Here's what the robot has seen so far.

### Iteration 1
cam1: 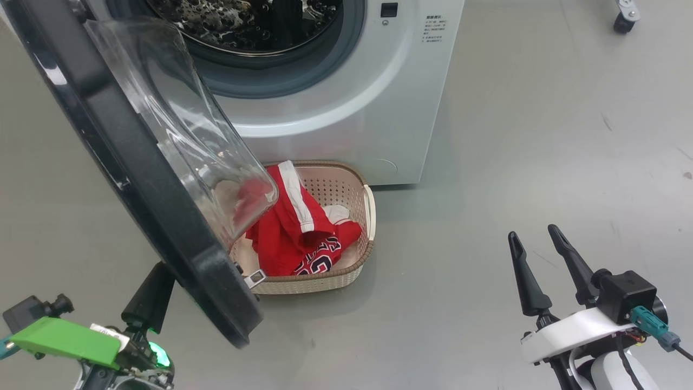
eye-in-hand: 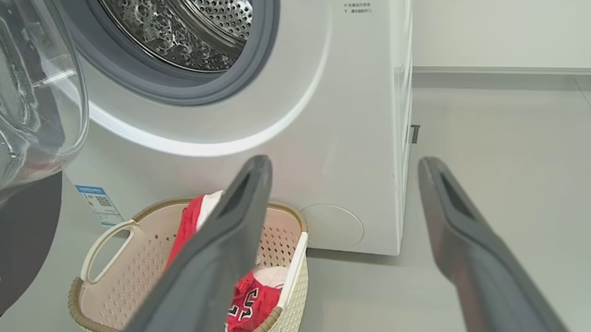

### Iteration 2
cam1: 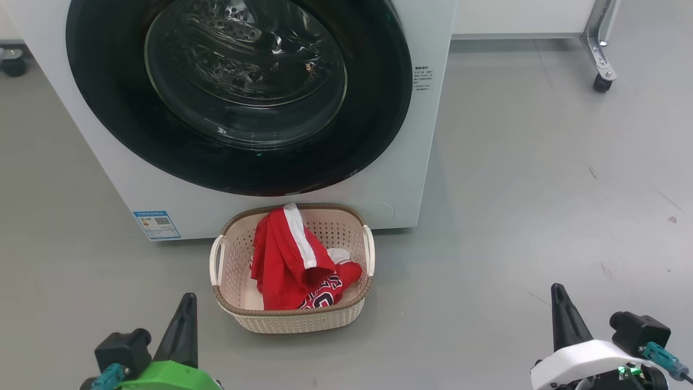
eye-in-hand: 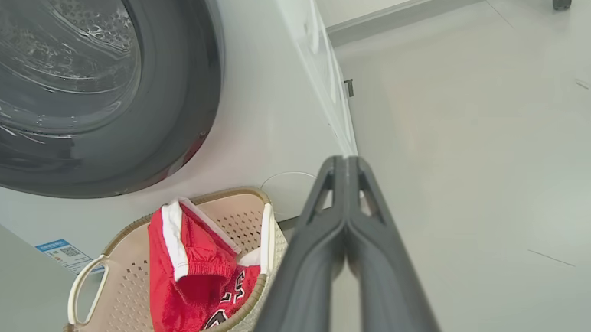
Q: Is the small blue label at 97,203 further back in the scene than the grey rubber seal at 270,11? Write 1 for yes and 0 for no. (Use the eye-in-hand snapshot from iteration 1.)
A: 1
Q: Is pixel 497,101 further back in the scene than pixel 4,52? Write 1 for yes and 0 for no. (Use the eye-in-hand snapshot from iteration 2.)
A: 1
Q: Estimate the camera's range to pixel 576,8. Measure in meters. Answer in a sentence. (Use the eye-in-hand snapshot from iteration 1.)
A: Pixel 576,8 has a depth from the camera of 0.795 m.
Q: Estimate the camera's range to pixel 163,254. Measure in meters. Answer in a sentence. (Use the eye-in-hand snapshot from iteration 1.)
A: The camera is separated from pixel 163,254 by 0.610 m.
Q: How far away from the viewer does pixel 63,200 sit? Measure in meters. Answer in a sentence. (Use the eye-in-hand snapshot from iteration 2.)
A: The range from the camera to pixel 63,200 is 0.603 m.
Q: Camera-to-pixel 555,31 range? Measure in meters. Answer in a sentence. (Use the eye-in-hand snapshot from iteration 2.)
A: The distance from the camera to pixel 555,31 is 0.778 m.
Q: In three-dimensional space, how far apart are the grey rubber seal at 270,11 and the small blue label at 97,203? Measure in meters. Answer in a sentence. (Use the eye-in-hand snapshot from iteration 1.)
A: Measured point to point, the grey rubber seal at 270,11 and the small blue label at 97,203 are 0.500 m apart.
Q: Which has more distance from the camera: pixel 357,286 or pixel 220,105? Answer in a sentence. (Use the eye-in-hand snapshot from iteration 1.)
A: In terms of distance to the camera, between pixel 220,105 and pixel 357,286 the larger belongs to pixel 357,286.
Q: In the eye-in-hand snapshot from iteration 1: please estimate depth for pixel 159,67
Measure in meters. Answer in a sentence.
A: The camera is separated from pixel 159,67 by 0.535 m.
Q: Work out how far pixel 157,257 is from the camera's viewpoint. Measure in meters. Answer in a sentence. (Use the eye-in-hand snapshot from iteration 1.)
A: Seen from the camera, pixel 157,257 lies at a depth of 0.603 m.
